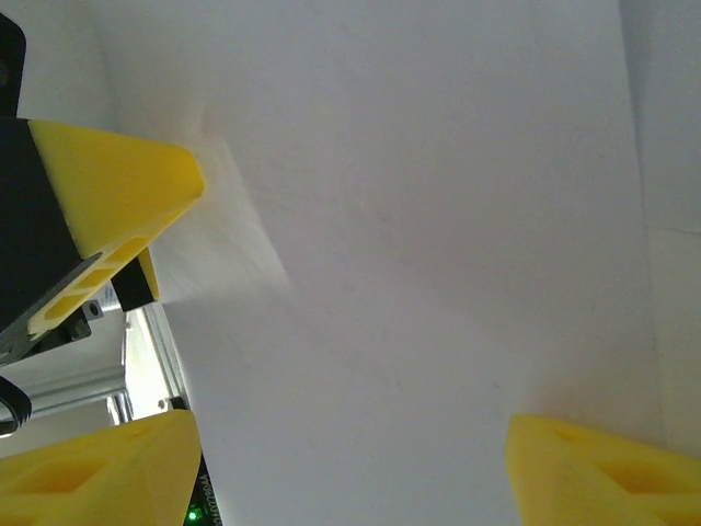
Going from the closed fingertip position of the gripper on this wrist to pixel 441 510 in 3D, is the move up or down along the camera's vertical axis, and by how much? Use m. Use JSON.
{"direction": "down", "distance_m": 0.035}

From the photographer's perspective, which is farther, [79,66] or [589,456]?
[79,66]

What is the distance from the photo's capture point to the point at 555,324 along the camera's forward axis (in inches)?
3.48

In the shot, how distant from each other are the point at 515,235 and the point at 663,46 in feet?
0.133

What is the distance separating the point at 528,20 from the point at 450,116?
0.99 inches

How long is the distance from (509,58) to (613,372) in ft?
0.215

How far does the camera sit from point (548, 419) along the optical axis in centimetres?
8.5

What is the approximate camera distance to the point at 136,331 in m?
0.510

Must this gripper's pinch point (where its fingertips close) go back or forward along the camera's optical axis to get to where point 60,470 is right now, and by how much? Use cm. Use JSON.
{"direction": "back", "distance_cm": 2.2}

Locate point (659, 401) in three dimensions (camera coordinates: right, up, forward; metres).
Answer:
(0.054, -0.024, 0.075)

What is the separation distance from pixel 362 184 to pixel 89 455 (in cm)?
9.6

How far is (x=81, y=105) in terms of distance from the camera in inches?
14.18

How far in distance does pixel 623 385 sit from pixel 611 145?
44mm

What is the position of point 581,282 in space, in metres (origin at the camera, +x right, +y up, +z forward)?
(0.045, -0.003, 0.083)

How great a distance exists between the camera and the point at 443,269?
0.112 metres

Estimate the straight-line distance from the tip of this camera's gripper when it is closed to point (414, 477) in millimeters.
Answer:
53

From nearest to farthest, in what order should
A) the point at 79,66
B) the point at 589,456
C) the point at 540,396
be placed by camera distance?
the point at 589,456
the point at 540,396
the point at 79,66

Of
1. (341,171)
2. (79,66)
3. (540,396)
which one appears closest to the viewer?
(540,396)

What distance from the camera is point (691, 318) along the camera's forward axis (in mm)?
69

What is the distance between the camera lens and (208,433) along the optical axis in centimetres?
31.7

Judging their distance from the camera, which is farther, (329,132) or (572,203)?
(329,132)

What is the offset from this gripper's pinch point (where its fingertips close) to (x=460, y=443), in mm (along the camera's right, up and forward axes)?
(29, -11, 22)

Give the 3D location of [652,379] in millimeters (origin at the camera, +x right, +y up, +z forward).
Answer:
(53, -20, 75)

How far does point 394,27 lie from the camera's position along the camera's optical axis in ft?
0.369

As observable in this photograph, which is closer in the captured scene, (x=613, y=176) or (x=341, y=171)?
(x=613, y=176)

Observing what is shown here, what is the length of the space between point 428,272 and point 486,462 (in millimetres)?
51

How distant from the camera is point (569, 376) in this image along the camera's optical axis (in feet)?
0.287
